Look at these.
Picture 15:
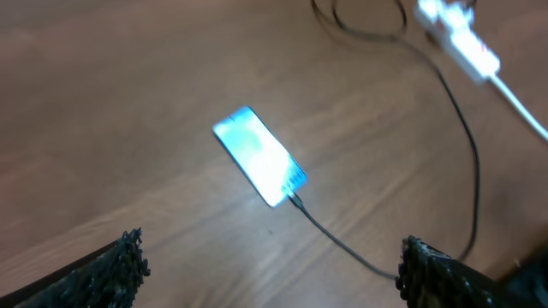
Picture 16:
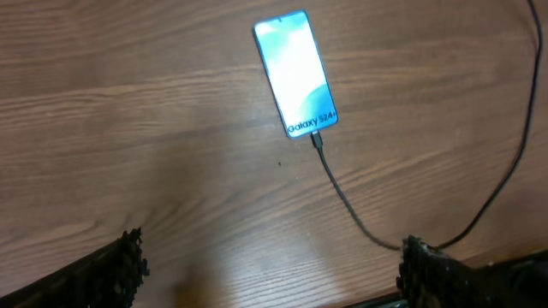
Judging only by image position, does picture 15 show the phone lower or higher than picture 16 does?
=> lower
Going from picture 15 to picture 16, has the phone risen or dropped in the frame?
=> risen
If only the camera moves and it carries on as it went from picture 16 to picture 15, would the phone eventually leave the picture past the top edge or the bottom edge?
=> the bottom edge
